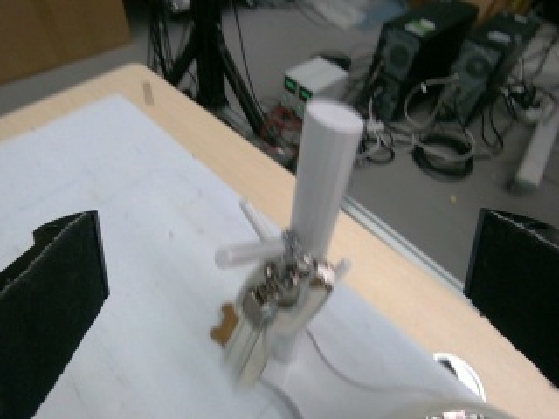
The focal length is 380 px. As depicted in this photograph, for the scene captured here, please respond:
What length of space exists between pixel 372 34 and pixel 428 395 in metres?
2.124

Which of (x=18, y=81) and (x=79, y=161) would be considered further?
(x=18, y=81)

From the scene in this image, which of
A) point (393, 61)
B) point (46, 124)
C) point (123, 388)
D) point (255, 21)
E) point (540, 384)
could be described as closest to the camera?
point (123, 388)

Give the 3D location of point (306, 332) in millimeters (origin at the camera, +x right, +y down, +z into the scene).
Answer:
(23, 106, 331)

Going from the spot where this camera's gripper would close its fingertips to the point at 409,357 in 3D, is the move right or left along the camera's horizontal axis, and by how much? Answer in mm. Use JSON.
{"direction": "right", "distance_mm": 113}

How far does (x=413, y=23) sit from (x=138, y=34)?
53.66 inches

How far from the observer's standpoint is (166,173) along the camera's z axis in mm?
456

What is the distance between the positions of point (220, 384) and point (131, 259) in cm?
15.5

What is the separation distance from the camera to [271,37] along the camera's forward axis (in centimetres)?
202.1

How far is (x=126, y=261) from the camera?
374 millimetres

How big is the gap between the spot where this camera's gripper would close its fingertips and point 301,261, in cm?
7.4

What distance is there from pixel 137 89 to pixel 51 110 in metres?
0.133

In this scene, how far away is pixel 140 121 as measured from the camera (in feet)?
1.698

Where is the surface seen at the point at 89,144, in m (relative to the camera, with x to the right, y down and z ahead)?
(-0.251, -0.087, 0.481)

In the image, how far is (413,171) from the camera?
56.02 inches

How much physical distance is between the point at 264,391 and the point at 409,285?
19.1 cm

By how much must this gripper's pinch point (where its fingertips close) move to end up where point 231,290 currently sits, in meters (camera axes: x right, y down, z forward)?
(-0.045, 0.072, 0.251)

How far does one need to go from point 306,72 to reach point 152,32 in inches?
24.88

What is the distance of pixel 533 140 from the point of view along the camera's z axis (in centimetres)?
144.8

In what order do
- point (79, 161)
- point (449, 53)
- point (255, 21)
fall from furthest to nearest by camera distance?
point (255, 21)
point (449, 53)
point (79, 161)

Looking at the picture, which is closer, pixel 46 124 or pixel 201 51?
pixel 46 124

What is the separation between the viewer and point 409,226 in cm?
126.8

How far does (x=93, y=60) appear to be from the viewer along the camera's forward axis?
5.778ft

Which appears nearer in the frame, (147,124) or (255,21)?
(147,124)

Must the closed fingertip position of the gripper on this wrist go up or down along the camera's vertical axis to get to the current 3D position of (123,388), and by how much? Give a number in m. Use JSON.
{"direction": "down", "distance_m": 0.141}

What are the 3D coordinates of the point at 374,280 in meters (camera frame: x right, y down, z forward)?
(0.099, 0.074, 0.409)

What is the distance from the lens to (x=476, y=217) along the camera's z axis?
130.4 centimetres
